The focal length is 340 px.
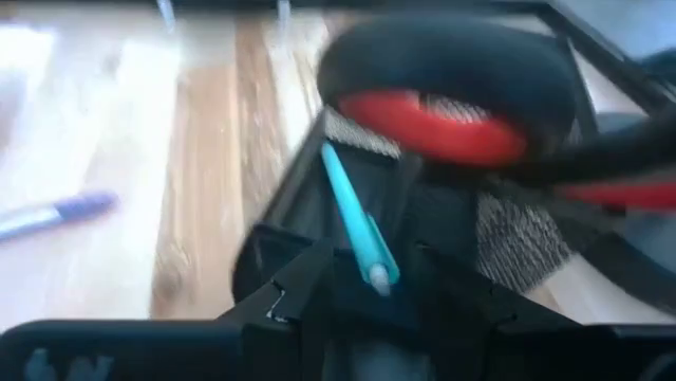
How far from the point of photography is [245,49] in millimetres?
293

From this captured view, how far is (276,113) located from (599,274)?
0.225 metres

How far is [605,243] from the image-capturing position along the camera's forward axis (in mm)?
189

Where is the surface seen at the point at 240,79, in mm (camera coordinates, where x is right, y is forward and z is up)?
(-77, 265, 87)

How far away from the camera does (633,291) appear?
18.7 centimetres

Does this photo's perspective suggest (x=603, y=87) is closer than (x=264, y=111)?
No

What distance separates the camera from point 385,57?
0.204ft

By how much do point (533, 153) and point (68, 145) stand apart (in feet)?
0.806

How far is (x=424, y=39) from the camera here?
6.0 centimetres

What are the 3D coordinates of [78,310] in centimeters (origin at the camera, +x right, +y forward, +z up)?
(-11.5, 14.9, -5.2)

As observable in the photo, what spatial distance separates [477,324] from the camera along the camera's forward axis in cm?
6.4

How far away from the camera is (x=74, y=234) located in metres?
0.171

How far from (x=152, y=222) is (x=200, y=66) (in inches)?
5.78

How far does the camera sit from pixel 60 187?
18.7 centimetres

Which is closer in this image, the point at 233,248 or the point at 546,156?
the point at 546,156

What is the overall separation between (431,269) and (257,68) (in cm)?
24.4

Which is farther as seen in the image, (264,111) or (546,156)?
(264,111)

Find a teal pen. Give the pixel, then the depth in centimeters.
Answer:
(354,216), 13.6 centimeters
